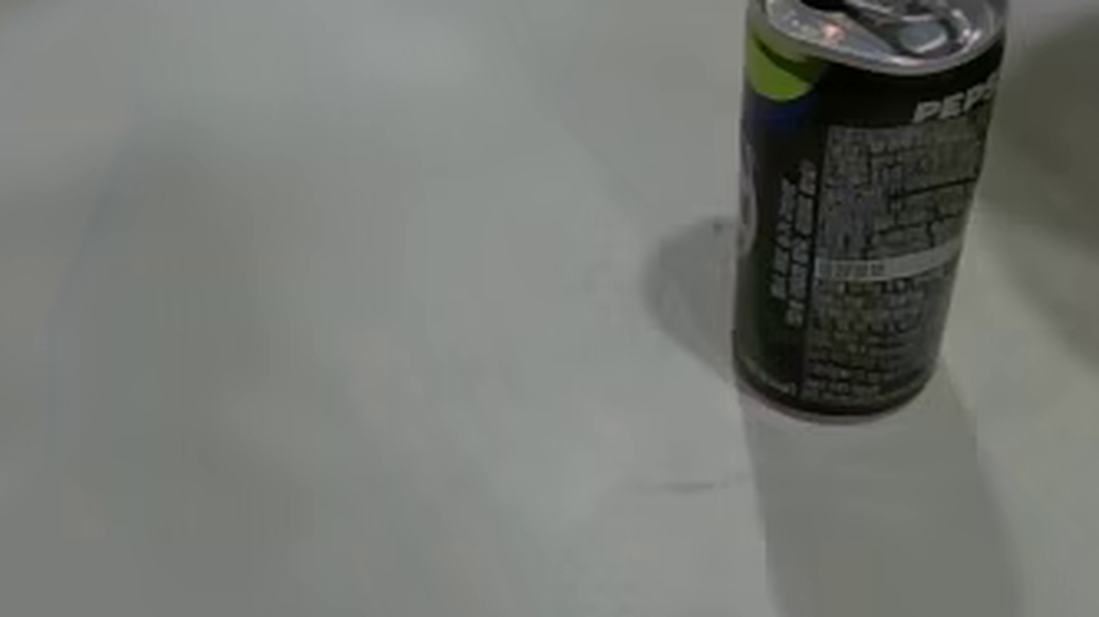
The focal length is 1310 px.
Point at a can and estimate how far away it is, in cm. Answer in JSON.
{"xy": [869, 90], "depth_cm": 24.3}
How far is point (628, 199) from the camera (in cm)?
36.8
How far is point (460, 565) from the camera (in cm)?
28.0
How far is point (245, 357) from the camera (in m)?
0.32
